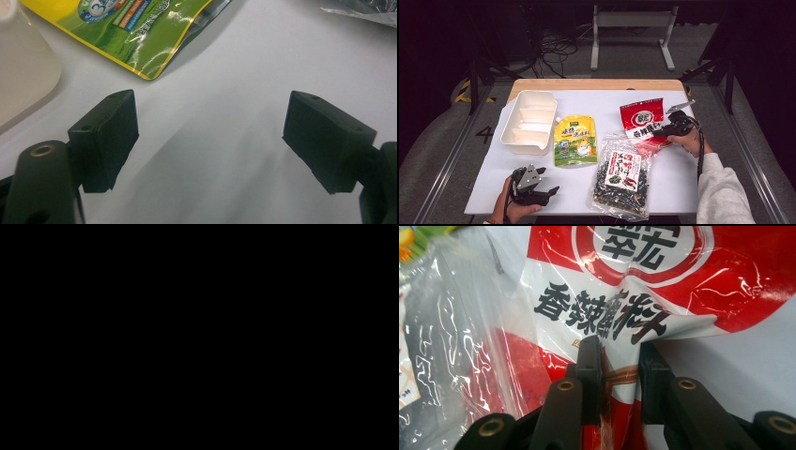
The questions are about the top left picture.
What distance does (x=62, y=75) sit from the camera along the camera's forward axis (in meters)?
0.143

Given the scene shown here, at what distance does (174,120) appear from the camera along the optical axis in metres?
0.124

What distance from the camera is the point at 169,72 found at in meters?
0.141

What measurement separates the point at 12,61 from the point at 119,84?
0.054 meters

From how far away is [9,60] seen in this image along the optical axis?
0.330ft

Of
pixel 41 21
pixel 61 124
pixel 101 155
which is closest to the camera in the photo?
pixel 101 155

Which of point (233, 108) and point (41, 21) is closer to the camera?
point (233, 108)

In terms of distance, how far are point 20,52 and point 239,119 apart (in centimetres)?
12.0

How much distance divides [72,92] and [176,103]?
0.230 ft

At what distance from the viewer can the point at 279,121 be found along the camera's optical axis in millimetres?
121

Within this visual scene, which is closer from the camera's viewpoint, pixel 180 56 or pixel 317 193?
pixel 317 193

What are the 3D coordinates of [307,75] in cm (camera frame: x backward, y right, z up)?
(-13.6, 7.2, 2.4)

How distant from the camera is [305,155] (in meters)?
0.089

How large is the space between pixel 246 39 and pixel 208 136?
0.082 meters

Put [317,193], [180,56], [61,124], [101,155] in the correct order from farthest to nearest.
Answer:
1. [180,56]
2. [61,124]
3. [317,193]
4. [101,155]

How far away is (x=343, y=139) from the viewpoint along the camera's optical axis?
0.071 metres

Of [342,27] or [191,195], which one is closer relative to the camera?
[191,195]

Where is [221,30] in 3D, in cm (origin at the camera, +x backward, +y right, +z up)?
(-15.9, 1.8, 6.3)

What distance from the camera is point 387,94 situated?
12.8 centimetres

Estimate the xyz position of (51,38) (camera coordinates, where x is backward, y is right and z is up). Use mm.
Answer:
(-161, -114, 57)

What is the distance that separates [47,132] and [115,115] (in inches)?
2.81

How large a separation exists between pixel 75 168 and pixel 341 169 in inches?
3.58

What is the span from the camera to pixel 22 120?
0.127 meters
